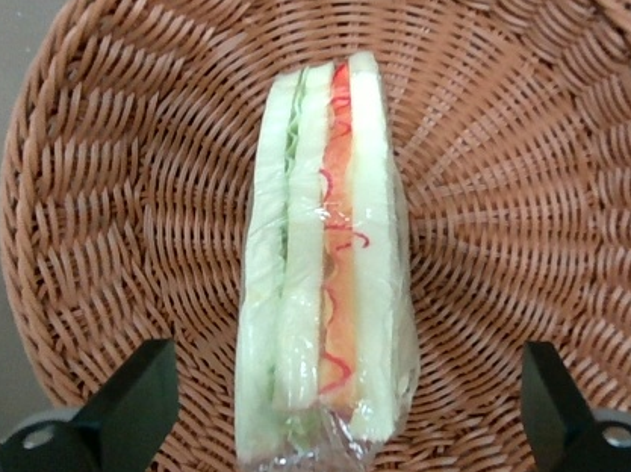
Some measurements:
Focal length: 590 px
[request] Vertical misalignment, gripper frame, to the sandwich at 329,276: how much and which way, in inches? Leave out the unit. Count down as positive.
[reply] -0.6
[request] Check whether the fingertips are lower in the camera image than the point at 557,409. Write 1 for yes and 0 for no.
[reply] 0
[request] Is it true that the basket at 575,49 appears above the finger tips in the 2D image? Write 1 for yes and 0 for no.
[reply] 1
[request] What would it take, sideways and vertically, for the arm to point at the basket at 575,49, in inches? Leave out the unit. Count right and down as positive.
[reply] (3.4, -3.3)
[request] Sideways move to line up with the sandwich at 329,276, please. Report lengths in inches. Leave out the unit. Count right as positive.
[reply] -0.3
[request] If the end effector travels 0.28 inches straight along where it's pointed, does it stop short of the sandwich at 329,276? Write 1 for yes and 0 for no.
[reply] 1
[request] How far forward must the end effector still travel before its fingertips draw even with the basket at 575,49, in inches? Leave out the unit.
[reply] 3.8
